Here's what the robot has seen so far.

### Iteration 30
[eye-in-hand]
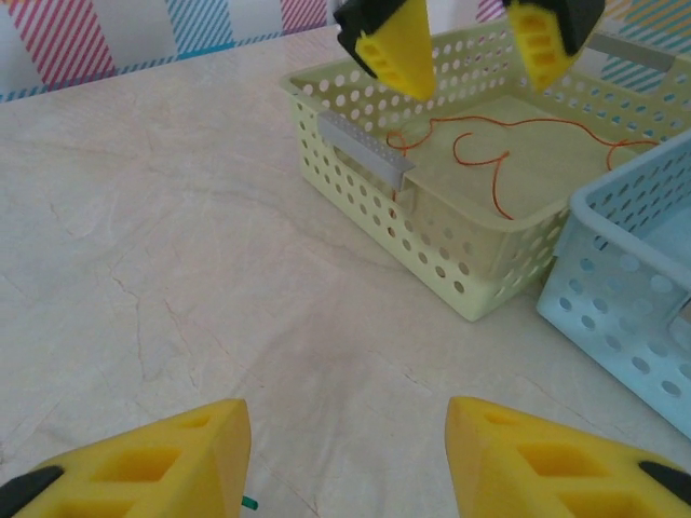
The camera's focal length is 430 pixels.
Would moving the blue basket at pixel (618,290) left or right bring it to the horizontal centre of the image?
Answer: Left

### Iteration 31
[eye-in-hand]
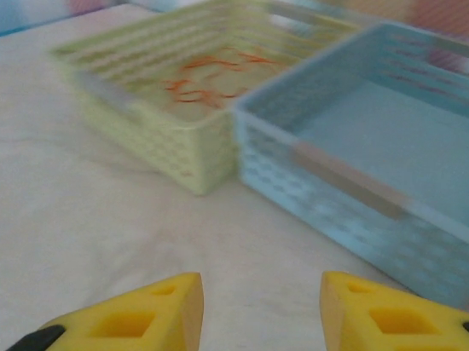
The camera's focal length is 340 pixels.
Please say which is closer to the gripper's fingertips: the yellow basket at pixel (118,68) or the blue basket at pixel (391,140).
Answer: The blue basket
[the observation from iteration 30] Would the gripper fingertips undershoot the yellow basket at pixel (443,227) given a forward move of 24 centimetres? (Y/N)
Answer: N
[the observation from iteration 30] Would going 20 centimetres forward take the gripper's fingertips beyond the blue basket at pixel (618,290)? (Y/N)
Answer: Y
